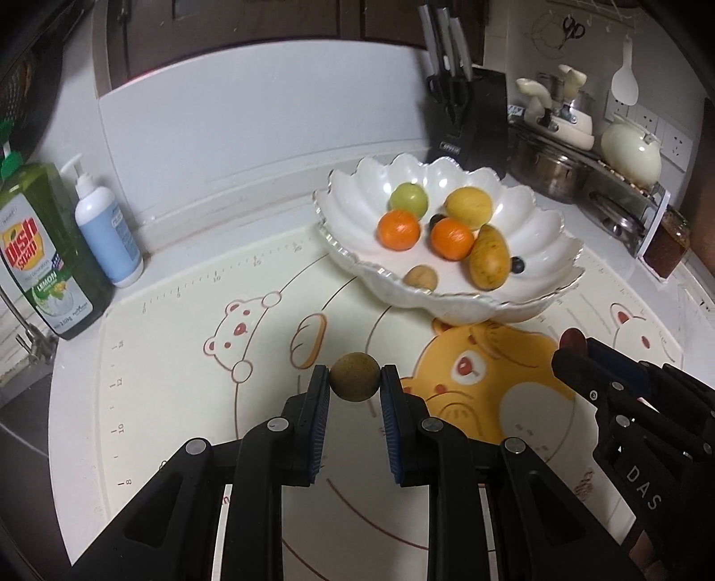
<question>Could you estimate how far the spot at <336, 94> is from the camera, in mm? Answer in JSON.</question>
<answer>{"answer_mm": 326}</answer>
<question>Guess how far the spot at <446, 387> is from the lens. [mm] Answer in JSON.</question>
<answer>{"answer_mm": 195}</answer>
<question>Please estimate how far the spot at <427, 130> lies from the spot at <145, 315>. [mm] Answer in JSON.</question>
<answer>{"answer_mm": 557}</answer>
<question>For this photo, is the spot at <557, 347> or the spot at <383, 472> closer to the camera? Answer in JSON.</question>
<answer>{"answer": "spot at <383, 472>"}</answer>
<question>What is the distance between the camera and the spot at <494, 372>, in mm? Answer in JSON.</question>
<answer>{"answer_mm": 201}</answer>
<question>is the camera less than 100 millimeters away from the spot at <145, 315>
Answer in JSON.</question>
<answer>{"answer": false}</answer>
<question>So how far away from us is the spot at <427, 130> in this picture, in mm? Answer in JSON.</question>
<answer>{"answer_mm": 450}</answer>
